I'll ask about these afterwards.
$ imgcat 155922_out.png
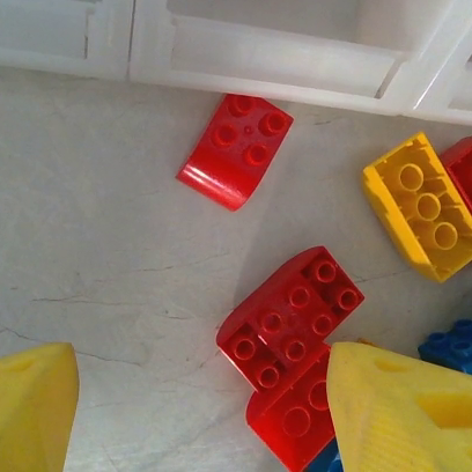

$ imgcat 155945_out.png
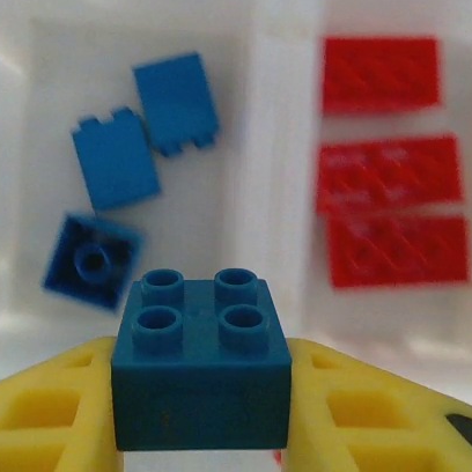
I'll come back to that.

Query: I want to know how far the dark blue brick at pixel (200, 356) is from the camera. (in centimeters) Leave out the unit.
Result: 7.8
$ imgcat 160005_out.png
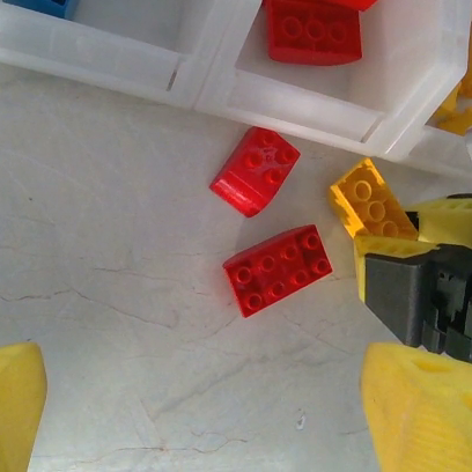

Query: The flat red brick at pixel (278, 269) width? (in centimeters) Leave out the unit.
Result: 3.5
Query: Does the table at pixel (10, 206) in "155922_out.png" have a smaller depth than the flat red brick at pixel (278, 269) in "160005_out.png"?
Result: yes
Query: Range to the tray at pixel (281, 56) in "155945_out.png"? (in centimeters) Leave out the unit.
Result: 14.7
